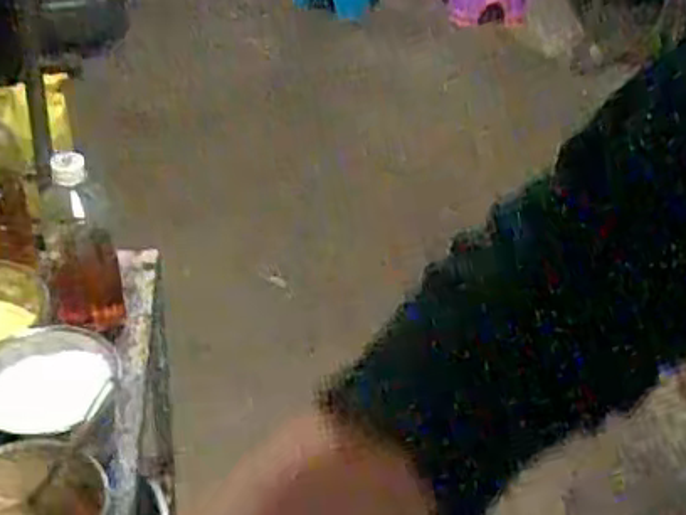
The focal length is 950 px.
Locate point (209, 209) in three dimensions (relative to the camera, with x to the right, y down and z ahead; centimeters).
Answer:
(-12.5, -4.5, 89.3)

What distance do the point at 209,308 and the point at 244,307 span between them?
0.168 feet

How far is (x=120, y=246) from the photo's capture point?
2.961ft

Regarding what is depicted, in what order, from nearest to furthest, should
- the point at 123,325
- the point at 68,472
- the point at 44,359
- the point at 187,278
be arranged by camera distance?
the point at 68,472
the point at 44,359
the point at 123,325
the point at 187,278

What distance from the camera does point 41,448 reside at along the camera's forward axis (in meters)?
0.697

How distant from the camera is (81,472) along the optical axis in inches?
27.70

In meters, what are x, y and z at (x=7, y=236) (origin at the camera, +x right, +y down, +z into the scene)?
(-0.308, -0.019, 0.881)

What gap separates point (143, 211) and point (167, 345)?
4.92 inches

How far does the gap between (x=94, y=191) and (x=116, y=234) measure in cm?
6.7

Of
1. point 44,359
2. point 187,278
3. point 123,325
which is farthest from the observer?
point 187,278

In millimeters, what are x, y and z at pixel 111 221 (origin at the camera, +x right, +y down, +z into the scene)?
(-211, -33, 872)

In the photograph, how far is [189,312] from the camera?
3.117 ft

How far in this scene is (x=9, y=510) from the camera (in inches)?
26.46

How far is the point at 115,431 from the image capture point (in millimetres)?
757

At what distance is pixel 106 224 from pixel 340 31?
0.317 m

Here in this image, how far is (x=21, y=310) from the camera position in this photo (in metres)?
0.850

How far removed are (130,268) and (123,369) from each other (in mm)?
123

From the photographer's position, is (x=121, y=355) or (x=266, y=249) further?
(x=266, y=249)

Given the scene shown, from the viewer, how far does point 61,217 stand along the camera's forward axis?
857 mm

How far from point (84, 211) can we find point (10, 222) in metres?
0.071

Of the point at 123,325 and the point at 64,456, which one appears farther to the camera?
the point at 123,325

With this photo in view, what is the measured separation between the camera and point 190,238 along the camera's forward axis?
0.919 meters

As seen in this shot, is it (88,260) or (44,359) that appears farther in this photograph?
(88,260)
